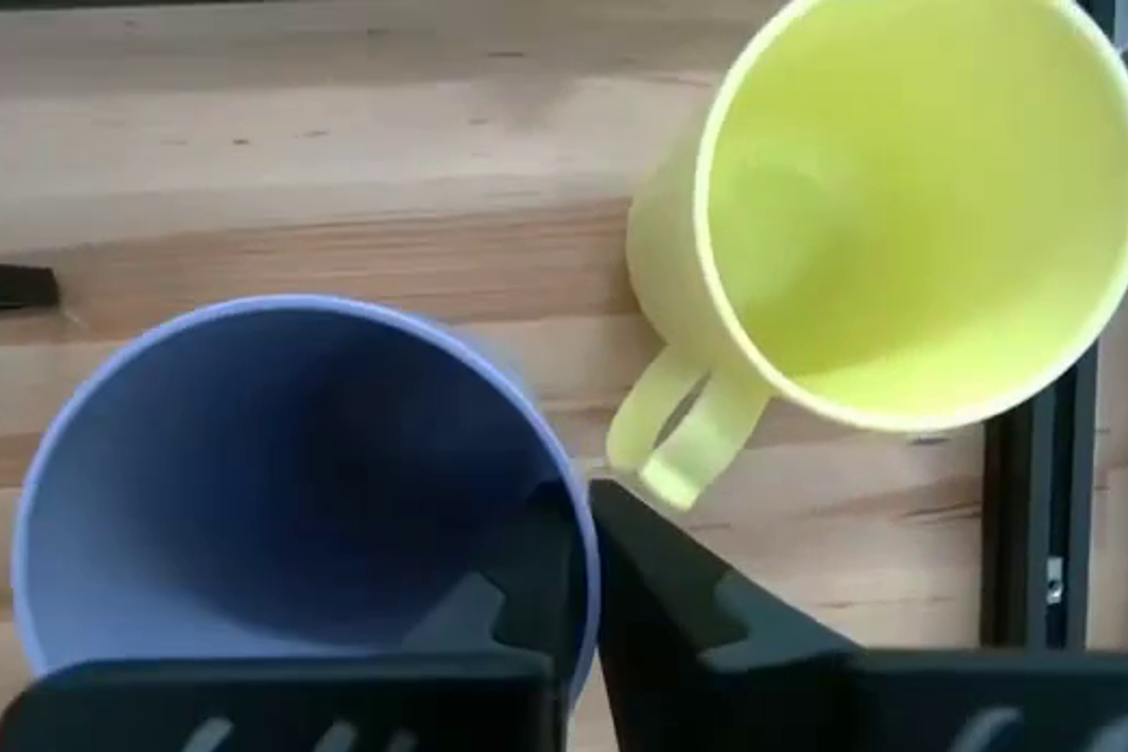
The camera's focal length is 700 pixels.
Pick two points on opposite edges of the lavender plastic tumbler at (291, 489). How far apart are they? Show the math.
True span ≈ 7.1 cm
Edges: (27, 477), (586, 504)
Span in the image = √((586 − 27)² + (504 − 477)²) = 560 px
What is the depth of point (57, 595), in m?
0.090
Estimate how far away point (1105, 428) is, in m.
0.225
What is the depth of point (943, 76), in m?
0.148
